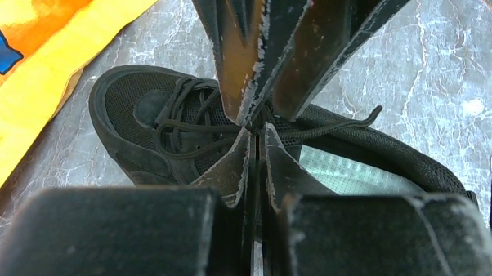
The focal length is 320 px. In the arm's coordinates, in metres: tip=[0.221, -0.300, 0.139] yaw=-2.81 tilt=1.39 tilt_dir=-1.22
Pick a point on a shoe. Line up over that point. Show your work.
Shoe: at (161, 123)
Spot straight below the gripper: (259, 131)
Gap right in the picture: about -0.070 m
Gap up in the picture: about 0.027 m
Picture right, in the arm's axes = (cos(yaw), sin(yaw)) = (cos(-2.81), sin(-2.81)) = (-0.946, -0.326)
Picture up, in the arm's axes = (-sin(yaw), cos(yaw)) = (0.326, -0.946)
Move = gap right * picture right + gap up * picture up = -0.070 * (-0.946, -0.326) + 0.027 * (0.326, -0.946) = (0.075, -0.003) m
New position = tip + move = (0.221, -0.300) + (0.075, -0.003) = (0.296, -0.303) m
Distance to move = sqrt(0.075^2 + (-0.003)^2) = 0.075 m
Lined up already (within 0.02 m)? 0.075 >= 0.02, so no
